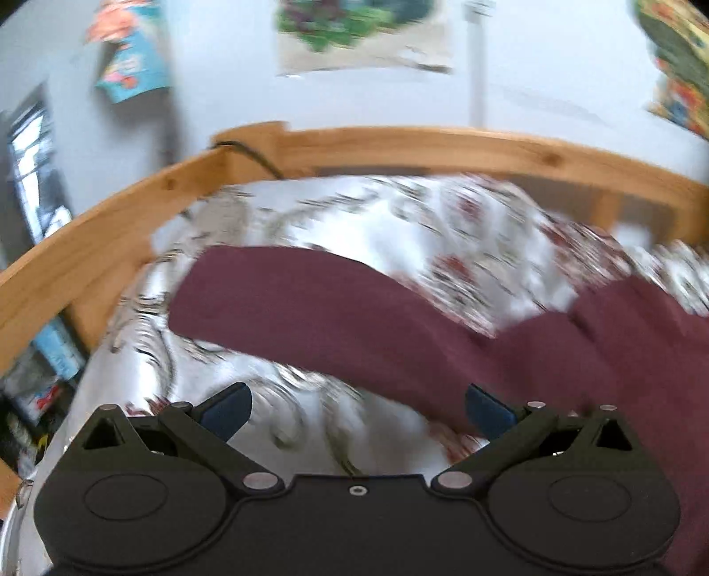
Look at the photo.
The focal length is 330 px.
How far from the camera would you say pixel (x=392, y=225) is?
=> about 0.308 m
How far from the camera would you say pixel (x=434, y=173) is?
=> about 0.414 m
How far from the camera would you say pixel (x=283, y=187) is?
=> about 0.334 m
